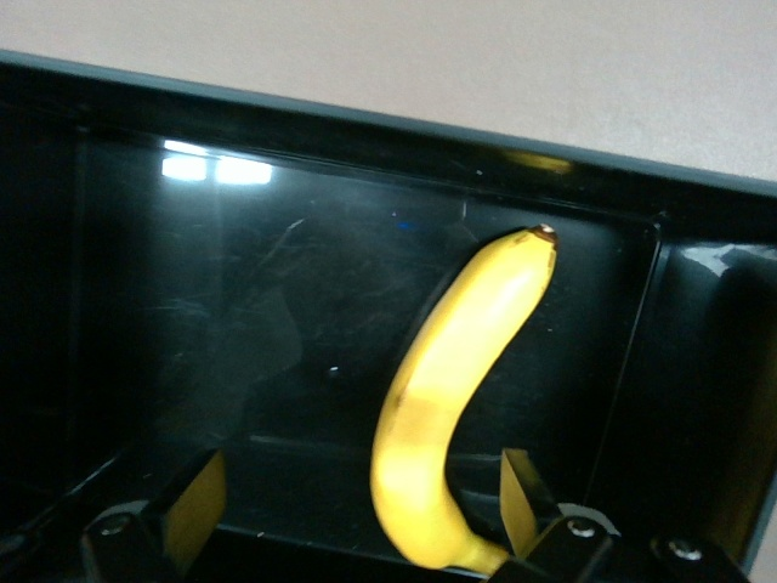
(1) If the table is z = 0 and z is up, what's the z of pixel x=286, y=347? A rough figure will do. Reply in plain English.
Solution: Pixel x=286, y=347 is 0 centimetres above the table.
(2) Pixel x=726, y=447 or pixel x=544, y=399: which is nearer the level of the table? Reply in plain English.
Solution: Of pixel x=726, y=447 and pixel x=544, y=399, pixel x=544, y=399 is lower.
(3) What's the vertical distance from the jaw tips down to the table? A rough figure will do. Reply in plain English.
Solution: The fingertips are 9 centimetres off the table.
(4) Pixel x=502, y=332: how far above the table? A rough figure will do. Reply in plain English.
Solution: Measured up from the table, pixel x=502, y=332 is at 4 centimetres.
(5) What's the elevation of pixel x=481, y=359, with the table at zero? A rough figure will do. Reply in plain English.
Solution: Measured up from the table, pixel x=481, y=359 is at 4 centimetres.
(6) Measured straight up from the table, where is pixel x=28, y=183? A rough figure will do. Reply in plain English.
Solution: Pixel x=28, y=183 is 3 centimetres above the table.
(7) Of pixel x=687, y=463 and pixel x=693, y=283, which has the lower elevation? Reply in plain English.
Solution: The one that's lower is pixel x=693, y=283.
